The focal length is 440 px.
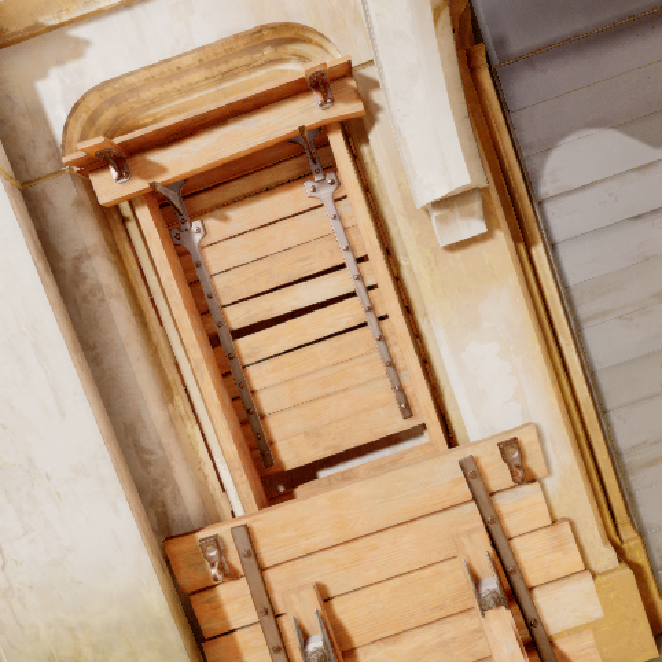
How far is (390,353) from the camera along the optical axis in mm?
2713

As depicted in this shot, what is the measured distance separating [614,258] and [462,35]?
5.32 ft

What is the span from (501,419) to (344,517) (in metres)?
1.08

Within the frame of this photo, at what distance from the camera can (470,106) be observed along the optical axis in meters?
2.46

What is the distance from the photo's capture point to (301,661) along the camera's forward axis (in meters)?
2.67

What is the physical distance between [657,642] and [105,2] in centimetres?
491

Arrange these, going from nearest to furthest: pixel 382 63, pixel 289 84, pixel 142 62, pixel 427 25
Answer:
pixel 427 25, pixel 382 63, pixel 289 84, pixel 142 62

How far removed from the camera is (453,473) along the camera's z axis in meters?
2.50

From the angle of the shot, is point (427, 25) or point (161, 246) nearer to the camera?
point (427, 25)

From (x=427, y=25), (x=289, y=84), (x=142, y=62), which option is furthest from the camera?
(x=142, y=62)

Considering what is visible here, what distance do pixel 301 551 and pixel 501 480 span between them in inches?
48.8

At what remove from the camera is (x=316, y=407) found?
2.78 m

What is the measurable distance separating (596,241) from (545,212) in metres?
0.36

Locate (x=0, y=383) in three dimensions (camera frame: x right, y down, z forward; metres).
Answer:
(-1.71, 0.27, 2.48)

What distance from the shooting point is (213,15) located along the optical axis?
8.06 ft

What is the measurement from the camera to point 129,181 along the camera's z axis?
2522 millimetres

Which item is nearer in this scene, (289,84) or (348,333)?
(289,84)

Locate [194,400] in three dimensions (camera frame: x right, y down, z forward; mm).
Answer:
(-823, 424, 2797)

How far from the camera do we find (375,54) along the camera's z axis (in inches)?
82.9

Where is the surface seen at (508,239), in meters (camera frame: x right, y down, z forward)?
(1.03, -0.53, 2.43)

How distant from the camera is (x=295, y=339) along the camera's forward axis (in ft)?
9.05

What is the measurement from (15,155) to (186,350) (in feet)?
4.64

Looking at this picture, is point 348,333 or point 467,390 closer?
point 467,390
